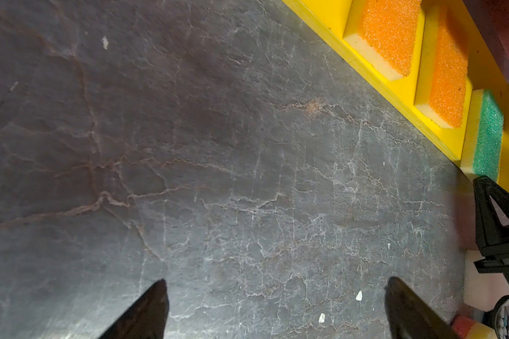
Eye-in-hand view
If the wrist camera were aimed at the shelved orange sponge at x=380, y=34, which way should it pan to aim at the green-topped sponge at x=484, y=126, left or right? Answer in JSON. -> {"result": "right"}
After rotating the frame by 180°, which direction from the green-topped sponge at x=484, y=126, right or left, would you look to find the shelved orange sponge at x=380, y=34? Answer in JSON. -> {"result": "right"}
